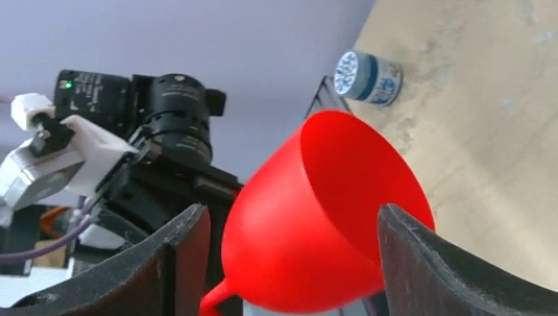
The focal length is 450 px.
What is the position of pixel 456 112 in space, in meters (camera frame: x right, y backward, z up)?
(0.198, -0.496, 0.051)

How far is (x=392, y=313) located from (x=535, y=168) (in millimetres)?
333

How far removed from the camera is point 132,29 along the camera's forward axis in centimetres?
69.8

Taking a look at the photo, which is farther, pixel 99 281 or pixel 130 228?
pixel 130 228

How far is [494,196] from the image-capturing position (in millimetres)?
428

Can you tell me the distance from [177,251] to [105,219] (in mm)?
224

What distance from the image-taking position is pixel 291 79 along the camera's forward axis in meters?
0.81

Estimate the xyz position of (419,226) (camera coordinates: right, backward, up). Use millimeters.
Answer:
(37, -116, -18)

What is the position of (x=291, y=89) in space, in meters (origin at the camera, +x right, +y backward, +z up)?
(0.024, -0.819, 0.124)

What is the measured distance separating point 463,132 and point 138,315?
1.514 ft

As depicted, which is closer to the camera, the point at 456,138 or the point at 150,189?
the point at 150,189

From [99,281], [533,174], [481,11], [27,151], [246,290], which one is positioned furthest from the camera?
[481,11]

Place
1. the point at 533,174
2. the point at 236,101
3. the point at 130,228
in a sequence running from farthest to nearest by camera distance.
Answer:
the point at 236,101 > the point at 533,174 > the point at 130,228

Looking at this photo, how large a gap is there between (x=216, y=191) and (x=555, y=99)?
0.30 meters

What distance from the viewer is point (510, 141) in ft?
1.38

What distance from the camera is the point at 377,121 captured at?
64.5cm

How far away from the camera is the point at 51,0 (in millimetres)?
650

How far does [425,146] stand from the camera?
0.54 meters

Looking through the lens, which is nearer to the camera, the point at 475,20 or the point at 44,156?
the point at 44,156

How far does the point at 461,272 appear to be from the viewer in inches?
3.34

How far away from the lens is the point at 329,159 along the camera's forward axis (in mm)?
204

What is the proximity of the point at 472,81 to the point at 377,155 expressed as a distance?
1.026ft

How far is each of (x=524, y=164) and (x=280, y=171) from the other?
30.4cm
